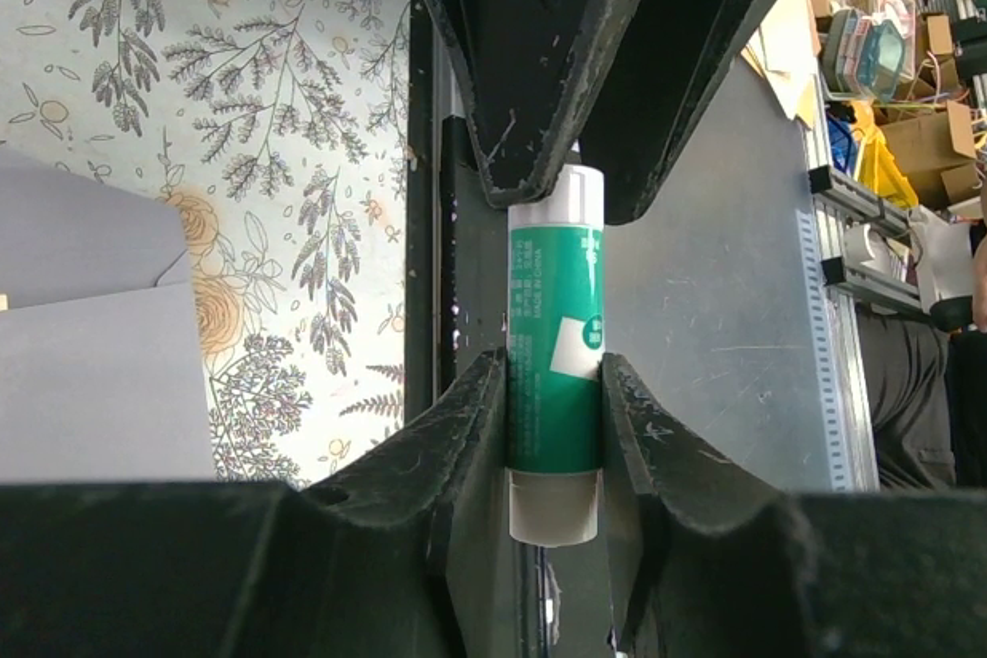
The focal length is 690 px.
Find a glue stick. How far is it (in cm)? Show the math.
Pixel: (553, 225)
Edges: (555, 189), (555, 545)
Size in pixels = 545 − 189 = 356 px
Actual size ≈ 6.9 cm
Depth = focal length × actual size / size in pixels = 690 × 6.9 / 356 = 13.4 cm
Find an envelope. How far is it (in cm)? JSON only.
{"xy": [40, 393], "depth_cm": 25.6}
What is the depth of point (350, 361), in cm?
34.9
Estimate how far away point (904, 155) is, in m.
3.083
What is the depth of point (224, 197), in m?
0.320
